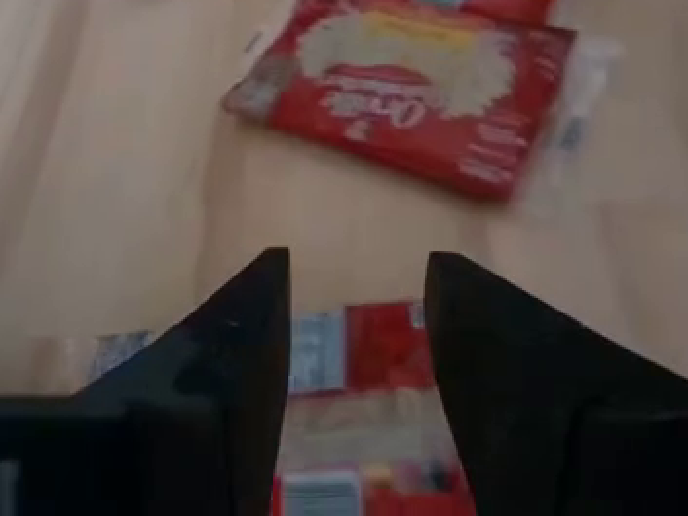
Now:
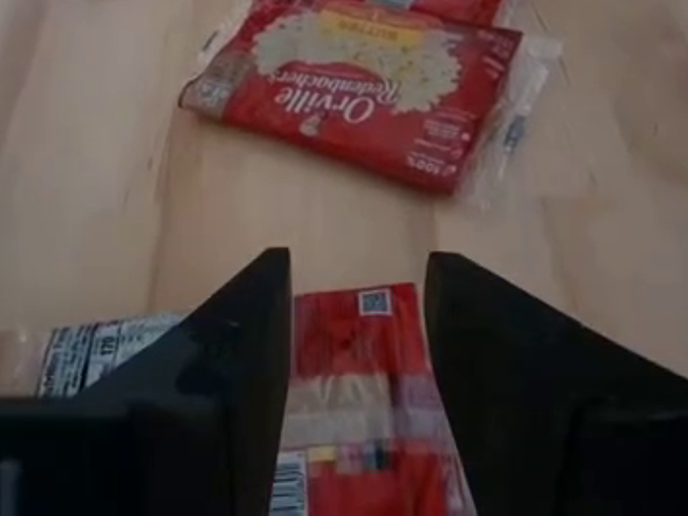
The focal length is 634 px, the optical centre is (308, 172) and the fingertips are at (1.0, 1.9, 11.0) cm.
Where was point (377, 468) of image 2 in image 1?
[436, 489]
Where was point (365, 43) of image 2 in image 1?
[413, 45]
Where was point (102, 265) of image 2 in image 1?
[147, 271]
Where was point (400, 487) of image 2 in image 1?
[456, 508]
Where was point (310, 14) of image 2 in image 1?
[356, 15]
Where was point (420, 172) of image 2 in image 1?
[473, 178]
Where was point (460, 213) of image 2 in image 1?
[515, 220]
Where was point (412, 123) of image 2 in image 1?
[464, 128]
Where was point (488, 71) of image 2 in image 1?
[542, 72]
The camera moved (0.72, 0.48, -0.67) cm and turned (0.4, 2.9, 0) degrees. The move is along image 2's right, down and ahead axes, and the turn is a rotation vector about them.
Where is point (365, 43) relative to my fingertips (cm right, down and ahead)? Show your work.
In image 1: (413, 45)
Lens distortion: small
Corrected for the turn = (413, 45) rotated by (-0.4, -2.9, 0) degrees = (380, 50)
Parallax in x = 380 − 365 = 15 px
Pixels from centre = 380 − 308 = 72 px
Depth = (focal length × move right − pixels from centre × move ahead) / parallax = (634 × 0.72 − 72 × (-0.67)) / 15 = (456.48 − (-48.24)) / 15 = 504.72 / 15 = 33.6 cm
Right of the camera = (x − centre x) × depth / focal length = (365 − 308) × 33.6 / 634 = 3.0 cm
Down from the camera = (y − centre y) × depth / focal length = (43 − 172) × 33.6 / 634 = -6.8 cm
From the fingertips = (right, down, depth) − fingertips = (3.0, -6.8, 33.6) − (1.0, 1.9, 11.0) = (2.0, -8.7, 22.6) cm
If I closed now, would that point be between the fingertips? no
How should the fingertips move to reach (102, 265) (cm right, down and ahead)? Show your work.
In image 1: (147, 271)
Lens distortion: small
Corrected for the turn = (147, 271) rotated by (-0.4, -2.9, 0) degrees = (112, 277)
Parallax in y = 277 − 265 = 12 px
Pixels from centre = 277 − 172 = 105 px
Depth = (focal length × move down − pixels from centre × move ahead) / parallax = (634 × 0.48 − 105 × (-0.67)) / 12 = (304.32 − (-70.35)) / 12 = 374.67 / 12 = 31.2 cm
Right of the camera = (x − centre x) × depth / focal length = (102 − 308) × 31.2 / 634 = -10.1 cm
Down from the camera = (y − centre y) × depth / focal length = (265 − 172) × 31.2 / 634 = 4.6 cm
From the fingertips = (right, down, depth) − fingertips = (-10.1, 4.6, 31.2) − (1.0, 1.9, 11.0) = (-11.1, 2.7, 20.2) cm
If I closed now, would that point be between the fingertips? no
